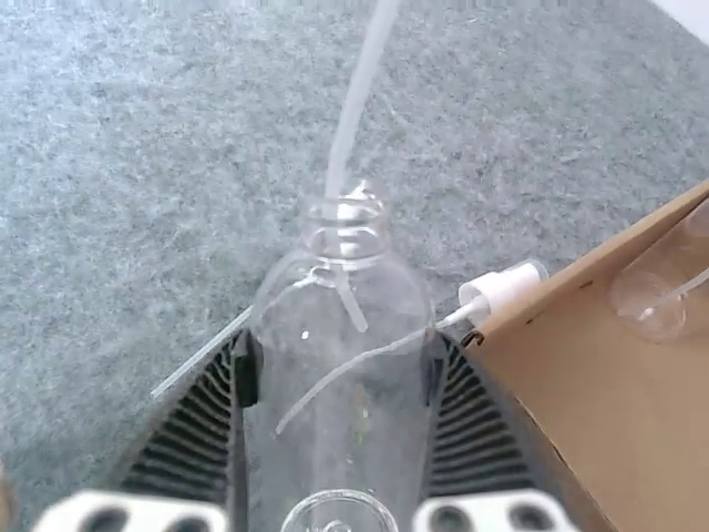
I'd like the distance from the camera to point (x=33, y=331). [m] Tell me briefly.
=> Looks like 0.221 meters.
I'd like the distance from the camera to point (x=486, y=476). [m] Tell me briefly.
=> Looks like 0.087 meters.
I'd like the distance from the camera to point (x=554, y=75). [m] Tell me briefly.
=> Looks like 0.397 meters.
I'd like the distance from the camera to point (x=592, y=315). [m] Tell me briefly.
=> Looks like 0.301 meters.
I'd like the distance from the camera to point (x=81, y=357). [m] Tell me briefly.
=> Looks like 0.220 meters.
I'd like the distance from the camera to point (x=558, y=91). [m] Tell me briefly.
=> Looks like 0.389 meters.
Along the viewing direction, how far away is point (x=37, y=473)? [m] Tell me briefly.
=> Looks like 0.194 meters.
